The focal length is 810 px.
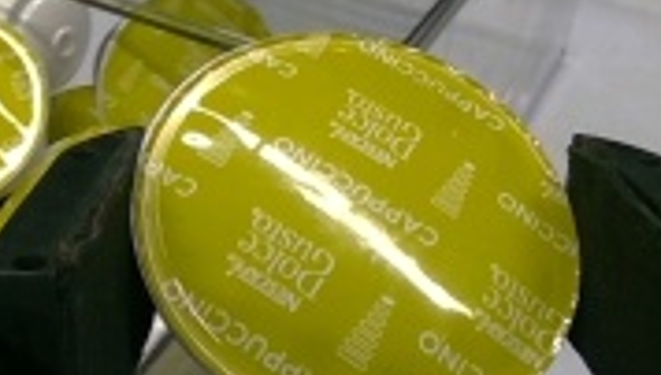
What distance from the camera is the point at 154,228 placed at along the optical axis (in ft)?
0.265

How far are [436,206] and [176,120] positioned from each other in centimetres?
2.9

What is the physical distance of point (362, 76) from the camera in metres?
0.090

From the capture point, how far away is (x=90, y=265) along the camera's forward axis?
7.2cm

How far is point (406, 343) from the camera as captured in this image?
7.8 centimetres

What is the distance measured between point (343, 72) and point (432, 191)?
1.7 cm

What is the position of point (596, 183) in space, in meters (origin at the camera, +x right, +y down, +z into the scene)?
(0.029, 0.000, 0.090)

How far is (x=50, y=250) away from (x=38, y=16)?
172mm

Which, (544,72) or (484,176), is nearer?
(484,176)

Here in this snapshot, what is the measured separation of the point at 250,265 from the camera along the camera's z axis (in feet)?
0.259

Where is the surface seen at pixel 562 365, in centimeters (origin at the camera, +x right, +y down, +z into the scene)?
(6.8, 5.3, 24.3)

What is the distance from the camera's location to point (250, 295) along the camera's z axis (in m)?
0.078

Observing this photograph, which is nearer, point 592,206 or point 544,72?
point 592,206

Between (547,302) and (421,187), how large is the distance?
1.7cm

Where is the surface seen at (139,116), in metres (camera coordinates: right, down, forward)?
(-0.049, -0.018, 0.203)

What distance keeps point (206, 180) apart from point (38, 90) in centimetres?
12.5

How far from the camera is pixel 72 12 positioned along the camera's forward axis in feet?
0.753

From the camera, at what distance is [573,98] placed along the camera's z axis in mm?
331

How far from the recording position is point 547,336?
0.083 meters
